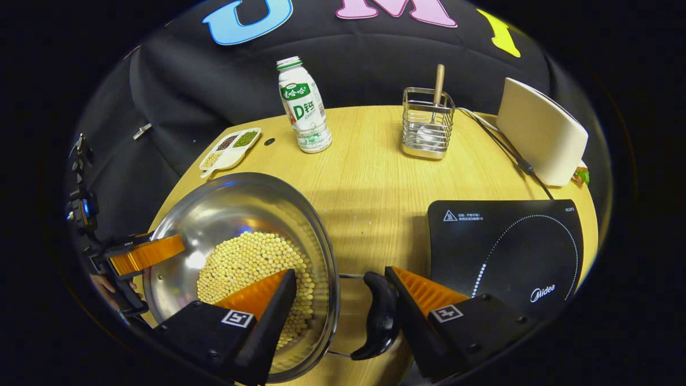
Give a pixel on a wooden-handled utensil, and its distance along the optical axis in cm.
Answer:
(439, 85), 24.2 cm

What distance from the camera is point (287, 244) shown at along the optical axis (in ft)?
0.624

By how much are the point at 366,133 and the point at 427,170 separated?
6.19 inches

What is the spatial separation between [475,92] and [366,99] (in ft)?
1.330

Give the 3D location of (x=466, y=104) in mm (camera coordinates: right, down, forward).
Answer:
(440, -352, 472)

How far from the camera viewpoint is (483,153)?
0.267 meters

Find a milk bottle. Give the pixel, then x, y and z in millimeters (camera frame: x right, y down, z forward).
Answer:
[304,105], at (-61, -159, 261)

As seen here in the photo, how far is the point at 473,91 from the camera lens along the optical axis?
1.377 feet

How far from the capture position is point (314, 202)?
0.852 ft

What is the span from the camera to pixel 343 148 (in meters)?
0.332

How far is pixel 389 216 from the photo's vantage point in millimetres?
224

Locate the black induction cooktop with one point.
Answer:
[507,245]

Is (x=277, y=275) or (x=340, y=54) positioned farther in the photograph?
(x=340, y=54)

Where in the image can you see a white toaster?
(541, 134)

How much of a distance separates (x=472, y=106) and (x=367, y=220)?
24.97 inches

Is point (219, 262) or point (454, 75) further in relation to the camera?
point (454, 75)

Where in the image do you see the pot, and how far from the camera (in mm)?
(238, 222), 210 mm

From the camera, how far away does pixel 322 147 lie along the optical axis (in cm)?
33.0

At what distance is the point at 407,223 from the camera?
21.3 cm

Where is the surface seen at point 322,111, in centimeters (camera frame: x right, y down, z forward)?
(-3.5, -16.3, 29.3)

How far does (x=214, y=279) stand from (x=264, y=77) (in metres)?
0.656

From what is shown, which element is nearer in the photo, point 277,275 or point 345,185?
point 277,275
